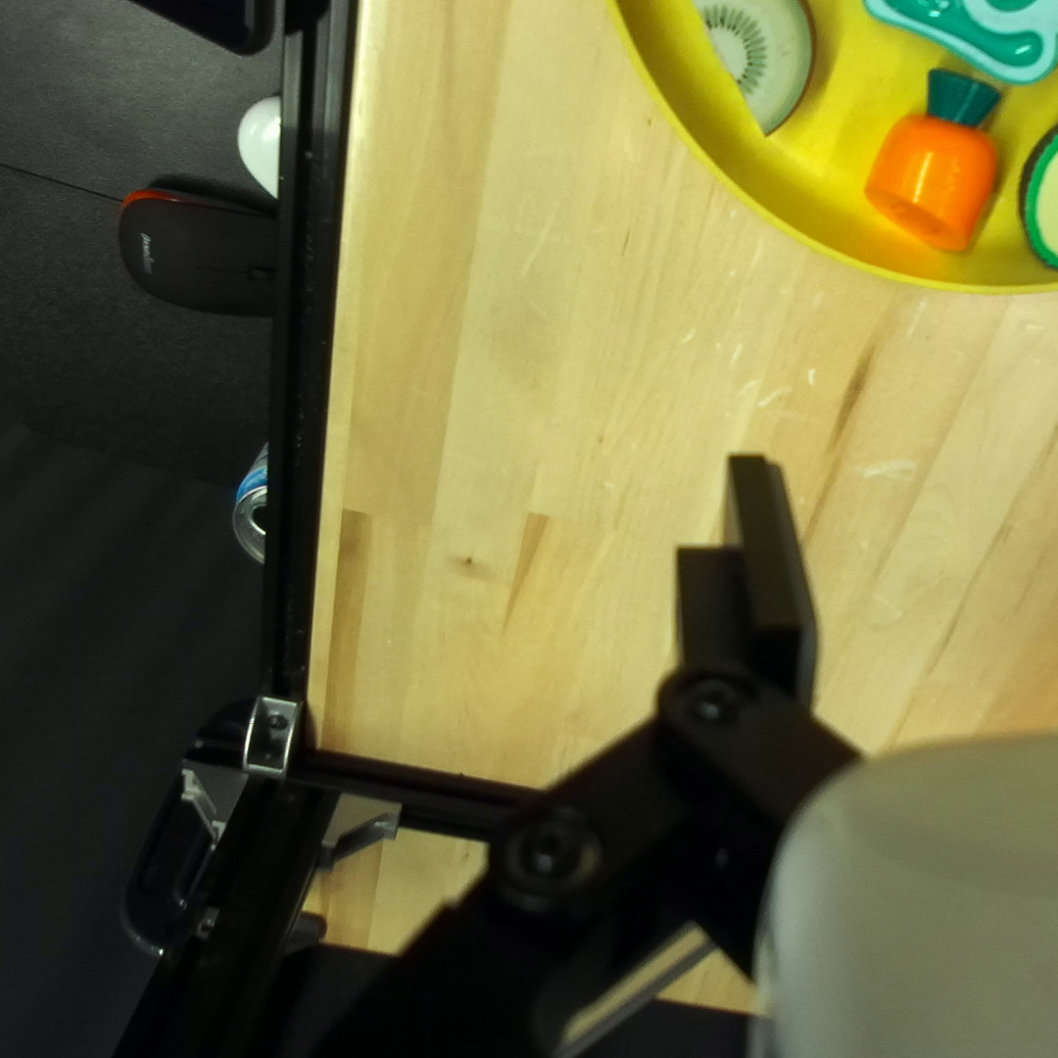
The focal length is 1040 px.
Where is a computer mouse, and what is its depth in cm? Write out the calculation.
Position in the image: (200, 250)
Edge pixels: (189, 307), (206, 198)
Size in pixels = √((206 - 189)² + (307 - 198)²) = 110 px
True size ≈ 6.3 cm
Distance = focal length × true size / size in pixels = 1040 × 6.3 / 110 = 59.6 cm
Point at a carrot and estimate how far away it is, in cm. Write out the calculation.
Position in the image: (937, 182)
Edge pixels: (888, 133), (996, 180)
Size in pixels = √((996 - 888)² + (180 - 133)²) = 118 px
True size ≈ 3.3 cm
Distance = focal length × true size / size in pixels = 1040 × 3.3 / 118 = 29.1 cm
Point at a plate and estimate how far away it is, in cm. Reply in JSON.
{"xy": [871, 256], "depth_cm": 31.3}
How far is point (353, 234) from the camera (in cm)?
34.2
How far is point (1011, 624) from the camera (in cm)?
42.6
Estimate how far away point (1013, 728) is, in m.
0.459
